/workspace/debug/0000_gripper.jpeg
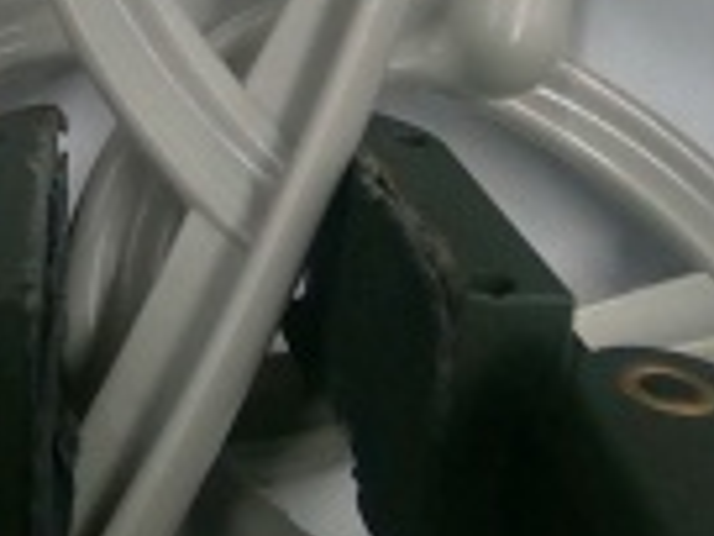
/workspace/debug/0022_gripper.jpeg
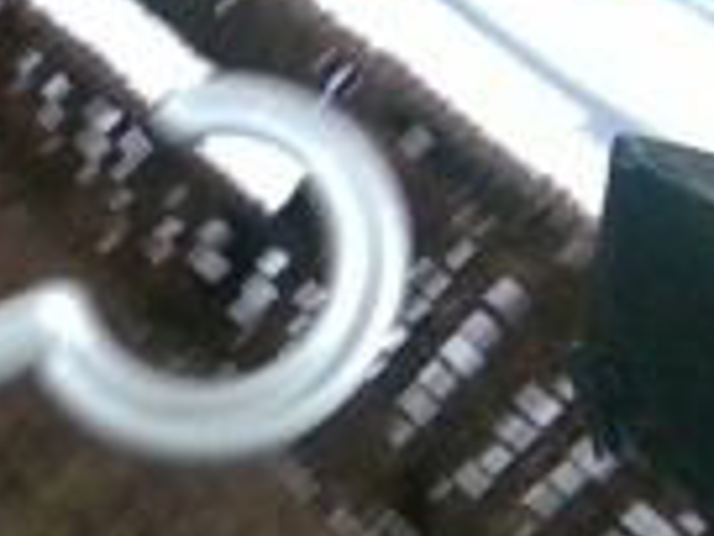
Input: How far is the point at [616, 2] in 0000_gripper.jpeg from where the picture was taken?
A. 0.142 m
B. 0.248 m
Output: A
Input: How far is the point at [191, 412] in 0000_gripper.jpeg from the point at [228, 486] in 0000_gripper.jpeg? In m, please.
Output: 0.011 m
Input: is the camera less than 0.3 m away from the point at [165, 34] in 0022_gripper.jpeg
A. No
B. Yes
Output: B
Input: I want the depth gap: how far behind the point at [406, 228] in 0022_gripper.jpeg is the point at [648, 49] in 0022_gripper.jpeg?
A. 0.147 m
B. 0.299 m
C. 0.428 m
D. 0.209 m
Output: D
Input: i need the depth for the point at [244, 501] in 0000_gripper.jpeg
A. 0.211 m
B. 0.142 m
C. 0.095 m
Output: C
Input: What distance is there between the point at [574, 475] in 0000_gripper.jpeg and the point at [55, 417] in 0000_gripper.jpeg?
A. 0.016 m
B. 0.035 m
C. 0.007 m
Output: B
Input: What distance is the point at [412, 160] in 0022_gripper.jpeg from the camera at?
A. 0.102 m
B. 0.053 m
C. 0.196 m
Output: C
